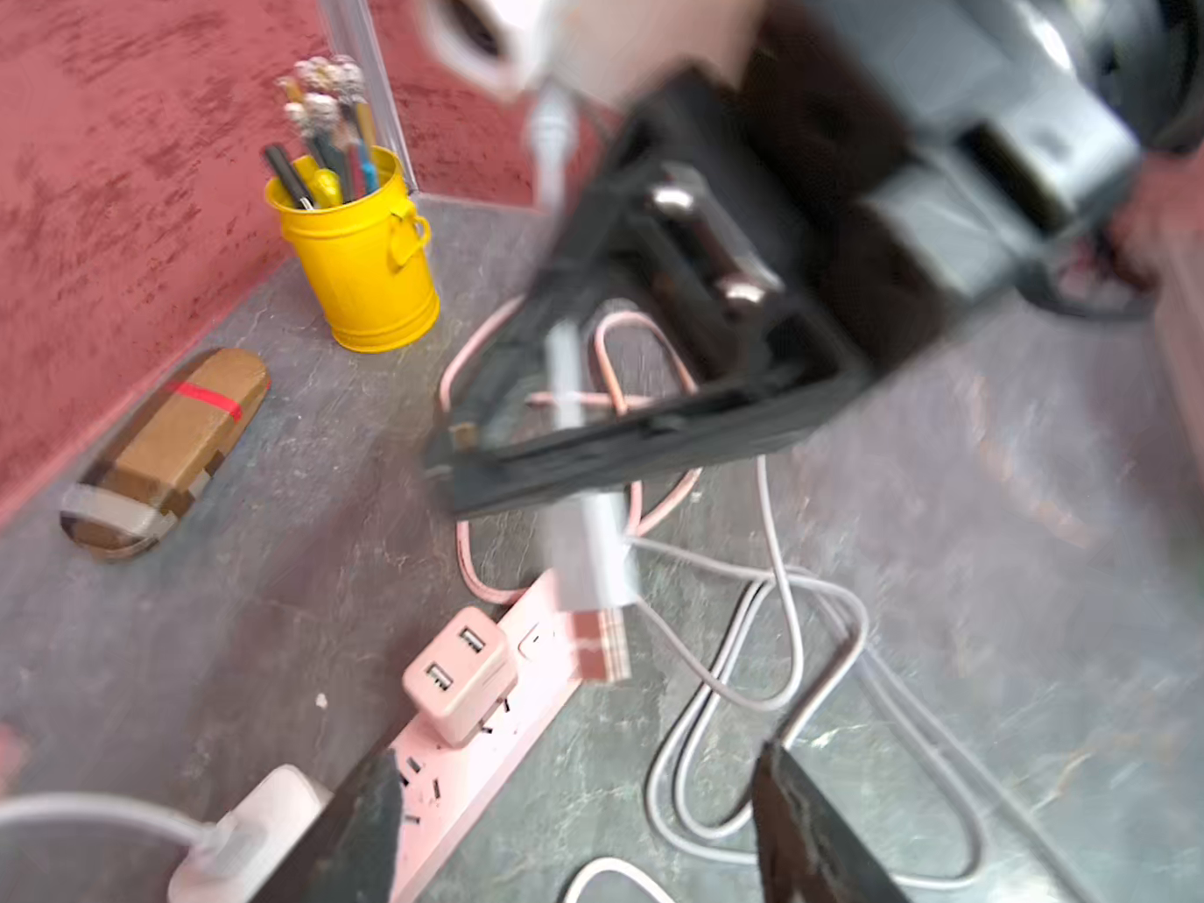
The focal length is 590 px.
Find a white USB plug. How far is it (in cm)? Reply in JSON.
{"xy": [590, 559], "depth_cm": 11.7}
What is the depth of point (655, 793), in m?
0.27
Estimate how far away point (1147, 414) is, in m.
0.39
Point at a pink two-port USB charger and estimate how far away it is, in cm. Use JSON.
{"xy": [459, 677], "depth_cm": 23.5}
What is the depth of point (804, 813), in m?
0.08
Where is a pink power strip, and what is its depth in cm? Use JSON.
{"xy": [468, 786], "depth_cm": 25.1}
